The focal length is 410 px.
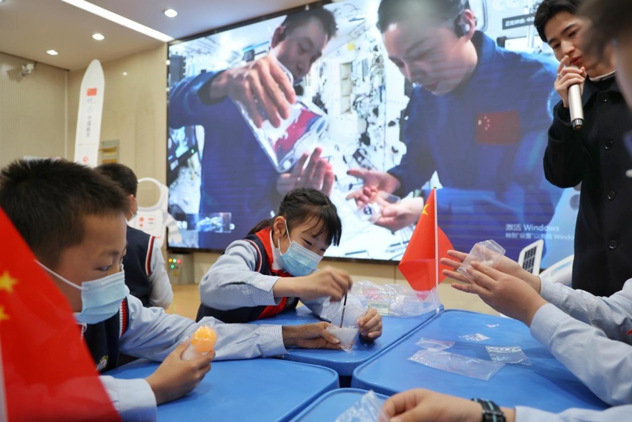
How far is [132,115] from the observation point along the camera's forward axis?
195 inches

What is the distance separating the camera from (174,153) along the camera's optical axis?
464 cm

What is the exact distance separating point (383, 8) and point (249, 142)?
5.70 feet

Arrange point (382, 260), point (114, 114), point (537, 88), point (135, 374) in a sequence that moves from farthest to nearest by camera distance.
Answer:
point (114, 114)
point (382, 260)
point (537, 88)
point (135, 374)

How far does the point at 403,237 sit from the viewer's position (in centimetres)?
335

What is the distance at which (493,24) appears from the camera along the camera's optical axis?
3.03 m

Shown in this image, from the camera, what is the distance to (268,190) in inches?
159

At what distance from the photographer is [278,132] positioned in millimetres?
3971

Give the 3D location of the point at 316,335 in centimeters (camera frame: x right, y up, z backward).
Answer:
(0, -36, -117)

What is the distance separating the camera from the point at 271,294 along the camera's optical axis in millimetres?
1222

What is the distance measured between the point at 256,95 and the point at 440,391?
370 centimetres

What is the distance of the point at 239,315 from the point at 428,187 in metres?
2.23

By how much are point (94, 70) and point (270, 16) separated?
1.90 metres

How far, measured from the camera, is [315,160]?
3.77m

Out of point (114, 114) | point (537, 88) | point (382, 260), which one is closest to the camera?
point (537, 88)

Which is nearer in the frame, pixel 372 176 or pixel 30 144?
pixel 372 176

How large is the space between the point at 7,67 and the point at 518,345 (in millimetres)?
6130

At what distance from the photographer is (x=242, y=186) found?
13.7 feet

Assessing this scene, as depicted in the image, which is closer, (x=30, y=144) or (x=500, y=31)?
(x=500, y=31)

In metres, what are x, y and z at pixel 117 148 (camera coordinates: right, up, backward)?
(-2.46, 0.77, -5.08)

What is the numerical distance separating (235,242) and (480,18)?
2674 mm

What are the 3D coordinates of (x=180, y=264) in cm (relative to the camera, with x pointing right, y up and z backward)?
(-150, -59, -454)
